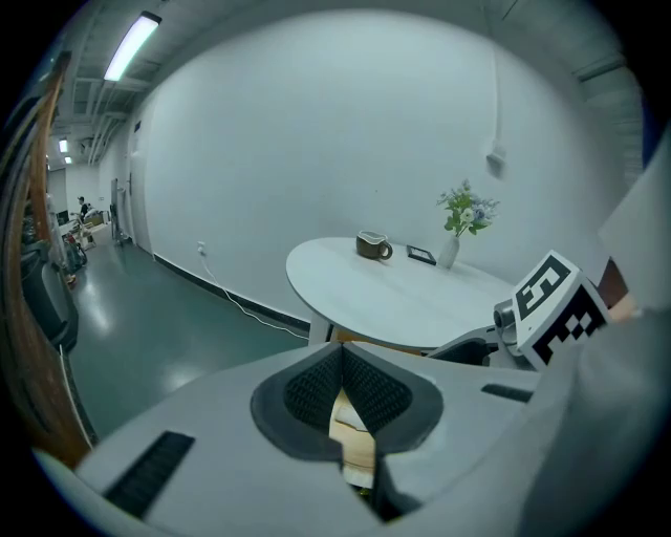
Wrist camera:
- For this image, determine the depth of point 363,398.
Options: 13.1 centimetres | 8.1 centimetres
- 8.1 centimetres
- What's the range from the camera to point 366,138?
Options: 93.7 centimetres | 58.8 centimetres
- 58.8 centimetres
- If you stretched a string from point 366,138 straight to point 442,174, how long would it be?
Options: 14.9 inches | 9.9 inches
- 14.9 inches
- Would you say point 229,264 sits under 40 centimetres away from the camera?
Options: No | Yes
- No
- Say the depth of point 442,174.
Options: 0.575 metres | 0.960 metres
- 0.575 metres
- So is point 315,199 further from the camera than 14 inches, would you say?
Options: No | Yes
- Yes
